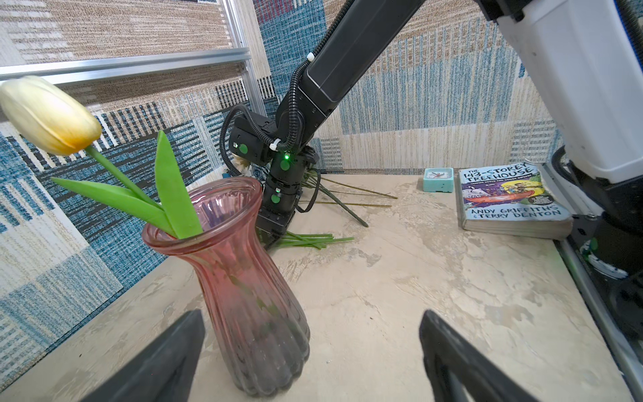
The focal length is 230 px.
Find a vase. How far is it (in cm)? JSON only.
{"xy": [258, 317], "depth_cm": 21.5}
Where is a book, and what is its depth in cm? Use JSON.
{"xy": [505, 201], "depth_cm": 40.2}
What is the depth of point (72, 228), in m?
0.428
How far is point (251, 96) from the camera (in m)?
0.784
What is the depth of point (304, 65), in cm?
28.9
